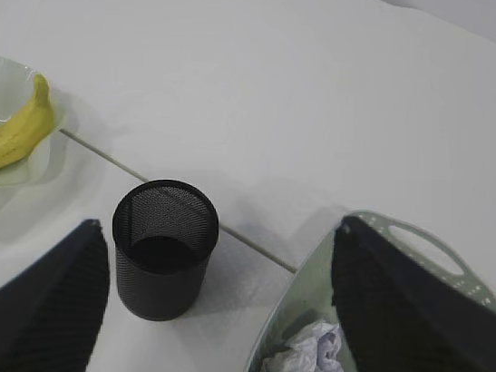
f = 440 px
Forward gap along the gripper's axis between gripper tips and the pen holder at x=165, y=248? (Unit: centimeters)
About 25.6 cm.
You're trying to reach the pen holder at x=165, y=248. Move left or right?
Left.
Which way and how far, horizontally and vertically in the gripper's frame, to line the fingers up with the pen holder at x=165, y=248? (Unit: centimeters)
4.8 cm left, then 20.8 cm down.
